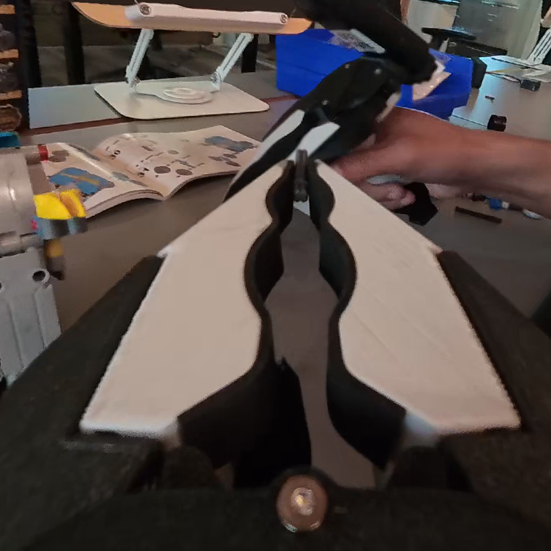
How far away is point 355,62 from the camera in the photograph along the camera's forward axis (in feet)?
1.060

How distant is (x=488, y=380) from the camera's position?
7.1cm

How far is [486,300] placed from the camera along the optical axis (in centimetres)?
8.3

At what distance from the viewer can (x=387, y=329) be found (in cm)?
7.9

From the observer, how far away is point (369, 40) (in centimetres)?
28.7

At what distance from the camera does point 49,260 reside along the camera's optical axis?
214mm

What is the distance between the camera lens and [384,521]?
0.177 feet

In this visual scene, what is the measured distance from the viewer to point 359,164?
31.8cm

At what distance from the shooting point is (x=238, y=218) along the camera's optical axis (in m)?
0.106

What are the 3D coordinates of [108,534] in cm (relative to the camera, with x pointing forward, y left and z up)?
(5.5, 1.7, -2.7)
